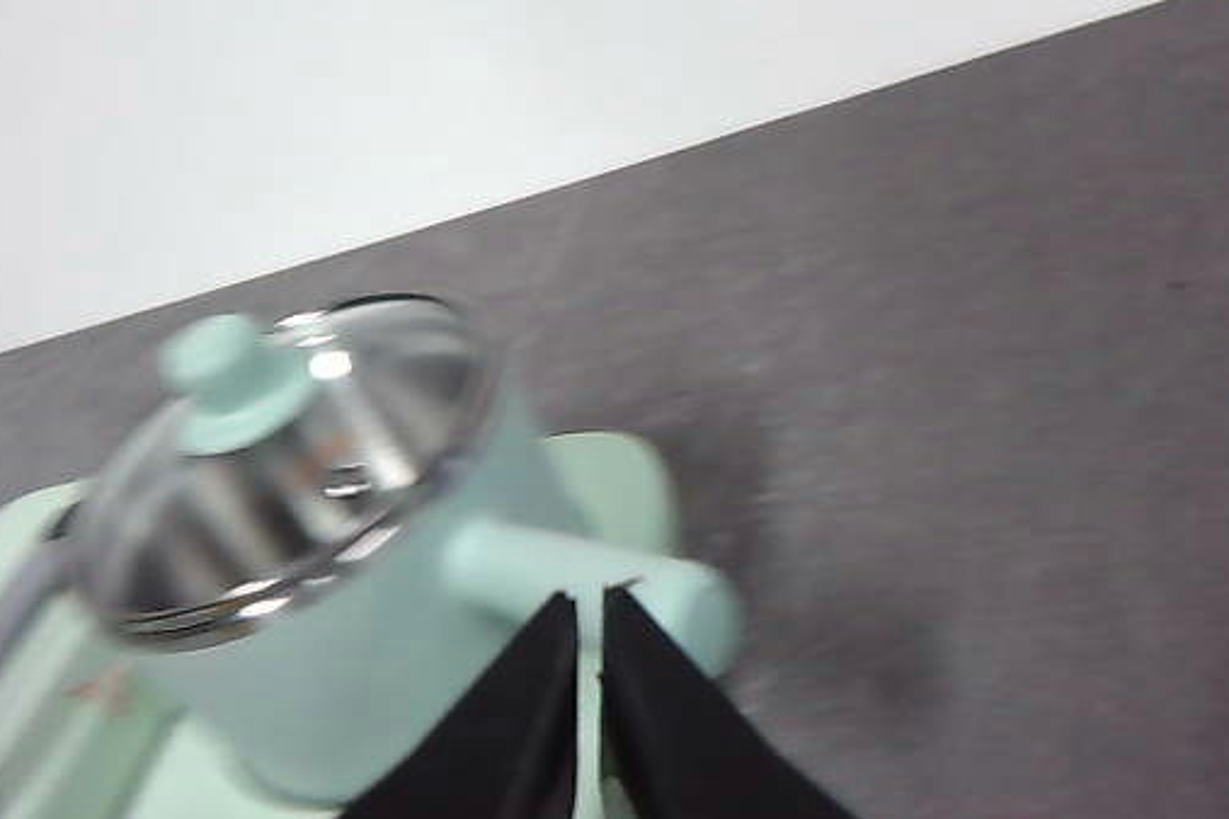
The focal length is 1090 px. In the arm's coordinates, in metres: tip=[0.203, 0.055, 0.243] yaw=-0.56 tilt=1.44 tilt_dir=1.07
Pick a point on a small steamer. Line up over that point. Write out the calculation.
Small steamer: pixel (374, 636)
Going straight down, the gripper lands: below the picture
Error right in the picture: about -0.112 m
Error up in the picture: about 0.141 m
Picture right, in the arm's axes = (cos(yaw), sin(yaw)) = (cos(-0.56), sin(-0.56)) = (0.847, -0.531)
Picture up, in the arm's axes = (-sin(yaw), cos(yaw)) = (0.531, 0.847)
Move = error right * picture right + error up * picture up = -0.112 * (0.847, -0.531) + 0.141 * (0.531, 0.847) = (-0.020, 0.179) m
Goal = tip + move = (0.203, 0.055) + (-0.020, 0.179) = (0.183, 0.234) m
Length of the move = sqrt((-0.020)^2 + 0.179^2) = 0.180 m
Already lined up (within 0.02 m)? 0.180 >= 0.02, so no
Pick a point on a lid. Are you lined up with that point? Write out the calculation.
Lid: pixel (287, 454)
Going straight down, the gripper lands: below the picture
Error right in the picture: about -0.136 m
Error up in the picture: about 0.202 m
Picture right, in the arm's axes = (cos(yaw), sin(yaw)) = (cos(-0.56), sin(-0.56)) = (0.847, -0.531)
Picture up, in the arm's axes = (-sin(yaw), cos(yaw)) = (0.531, 0.847)
Move = error right * picture right + error up * picture up = -0.136 * (0.847, -0.531) + 0.202 * (0.531, 0.847) = (-0.008, 0.243) m
Goal = tip + move = (0.203, 0.055) + (-0.008, 0.243) = (0.195, 0.298) m
Length of the move = sqrt((-0.008)^2 + 0.243^2) = 0.243 m
Lined up (within 0.02 m)? 0.243 >= 0.02, so no
